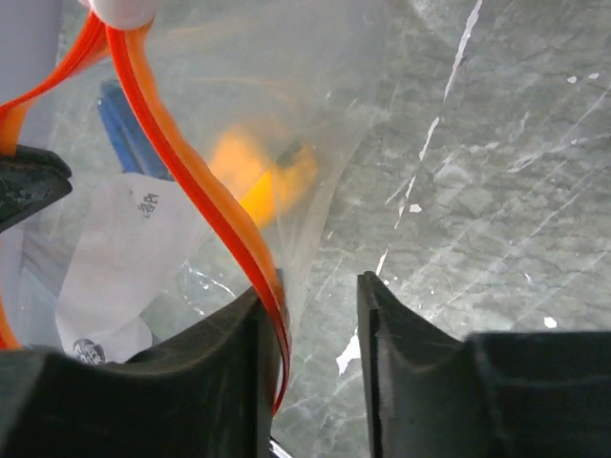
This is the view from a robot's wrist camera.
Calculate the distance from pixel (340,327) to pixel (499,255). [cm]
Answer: approx. 13.9 cm
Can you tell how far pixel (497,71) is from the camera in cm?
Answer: approx. 24.8 cm
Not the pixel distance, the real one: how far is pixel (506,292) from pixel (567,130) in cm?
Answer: approx. 10.5 cm
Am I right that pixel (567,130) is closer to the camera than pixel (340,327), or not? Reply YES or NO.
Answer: YES
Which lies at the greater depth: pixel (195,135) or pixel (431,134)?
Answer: pixel (195,135)
